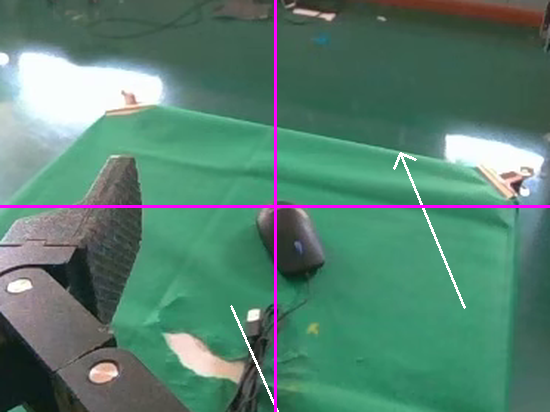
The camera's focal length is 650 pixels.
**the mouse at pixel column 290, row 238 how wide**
5.9 centimeters

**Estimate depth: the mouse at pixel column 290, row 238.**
71.0 centimeters

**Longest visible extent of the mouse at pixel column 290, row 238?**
9.3 centimeters

